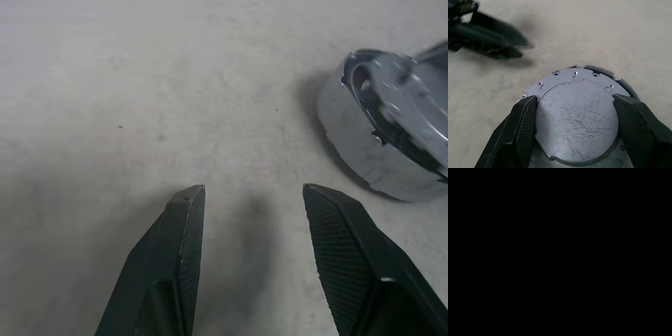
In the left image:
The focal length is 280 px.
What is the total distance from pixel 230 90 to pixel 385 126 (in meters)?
0.09

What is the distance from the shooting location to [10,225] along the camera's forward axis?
0.310ft

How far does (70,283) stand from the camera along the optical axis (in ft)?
0.30

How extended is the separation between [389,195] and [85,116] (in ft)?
0.54

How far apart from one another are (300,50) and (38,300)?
22.0 centimetres

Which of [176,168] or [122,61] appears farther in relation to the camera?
[122,61]

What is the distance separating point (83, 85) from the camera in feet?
0.45

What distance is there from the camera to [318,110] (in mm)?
162

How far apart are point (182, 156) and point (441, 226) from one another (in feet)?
0.49

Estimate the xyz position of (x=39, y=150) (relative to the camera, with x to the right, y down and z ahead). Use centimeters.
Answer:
(-7.6, -0.7, 11.2)

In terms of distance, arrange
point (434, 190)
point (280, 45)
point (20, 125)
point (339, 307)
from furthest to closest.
point (280, 45) > point (434, 190) > point (20, 125) > point (339, 307)

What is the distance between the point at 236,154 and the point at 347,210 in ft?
0.24

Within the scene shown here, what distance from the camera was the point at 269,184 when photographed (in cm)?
13.6

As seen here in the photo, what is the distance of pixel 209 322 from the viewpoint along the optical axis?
3.77 inches

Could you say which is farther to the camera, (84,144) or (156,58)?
(156,58)

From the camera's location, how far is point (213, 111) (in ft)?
0.50

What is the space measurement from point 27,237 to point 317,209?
0.10 metres

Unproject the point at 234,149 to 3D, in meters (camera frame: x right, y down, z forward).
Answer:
(0.006, -0.010, 0.142)

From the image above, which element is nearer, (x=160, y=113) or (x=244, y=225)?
(x=244, y=225)

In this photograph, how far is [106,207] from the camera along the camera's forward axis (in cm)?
10.8

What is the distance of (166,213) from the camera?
85 mm

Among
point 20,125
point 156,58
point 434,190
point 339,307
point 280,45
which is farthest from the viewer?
point 280,45

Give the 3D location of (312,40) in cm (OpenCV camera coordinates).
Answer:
(7.4, -10.7, 22.7)
